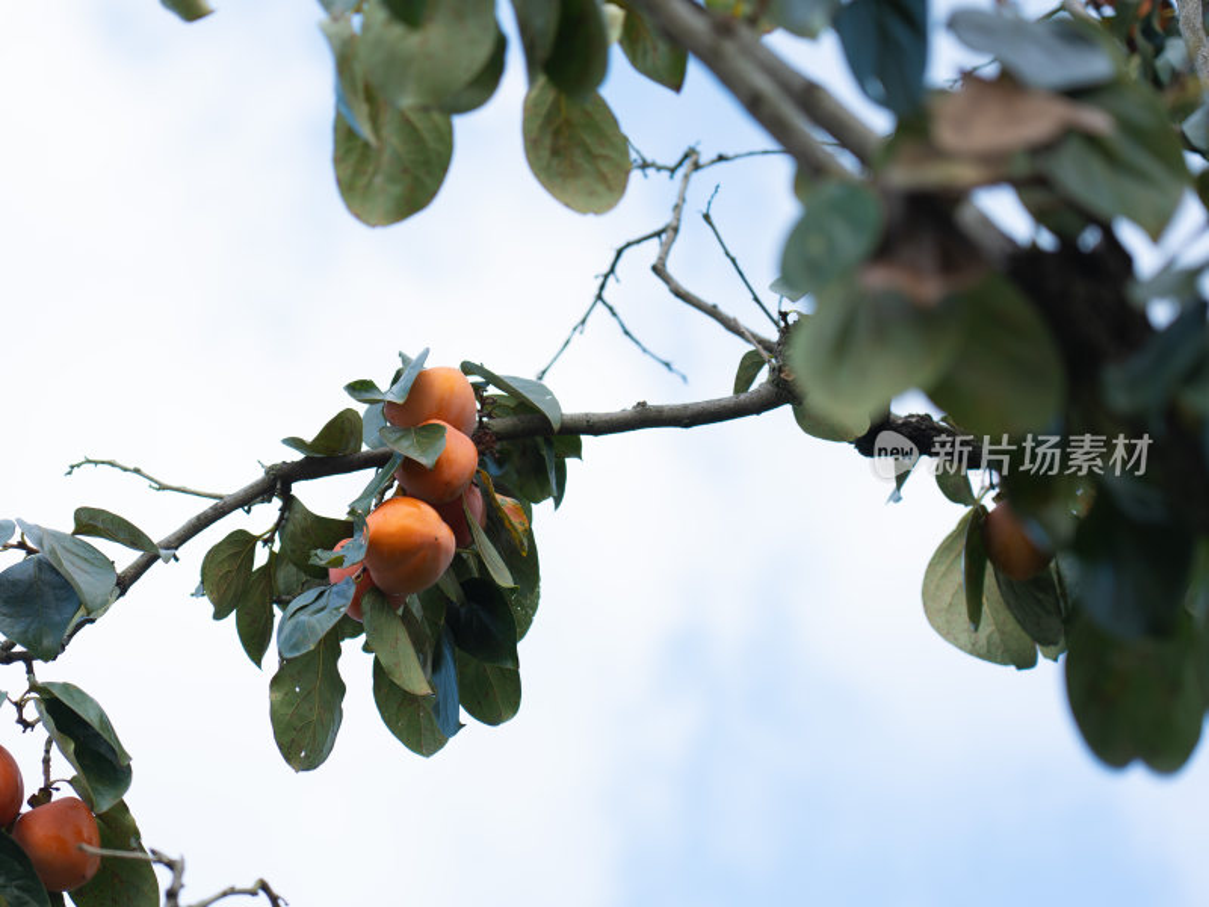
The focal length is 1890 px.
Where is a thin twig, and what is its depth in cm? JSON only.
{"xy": [682, 287], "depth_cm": 150.1}
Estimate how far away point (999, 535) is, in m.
1.249
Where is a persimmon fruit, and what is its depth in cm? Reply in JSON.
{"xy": [407, 546], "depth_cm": 125.5}
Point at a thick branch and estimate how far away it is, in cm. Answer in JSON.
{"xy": [499, 431], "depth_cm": 142.3}
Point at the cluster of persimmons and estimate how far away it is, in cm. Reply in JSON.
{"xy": [422, 495], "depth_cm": 131.5}
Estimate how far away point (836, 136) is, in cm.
82.9
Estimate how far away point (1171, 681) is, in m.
0.865
